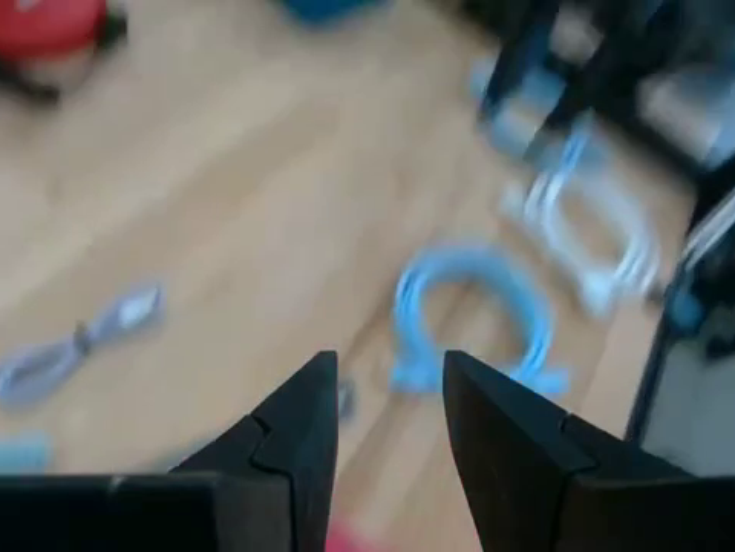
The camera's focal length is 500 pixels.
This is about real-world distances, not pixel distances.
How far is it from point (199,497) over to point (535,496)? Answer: About 4.9 cm.
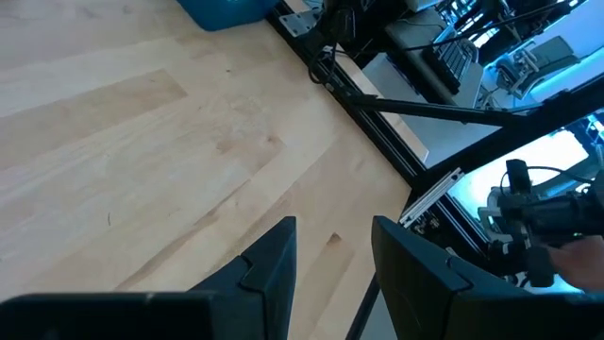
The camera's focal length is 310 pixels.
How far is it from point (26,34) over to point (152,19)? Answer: About 15.6 cm.
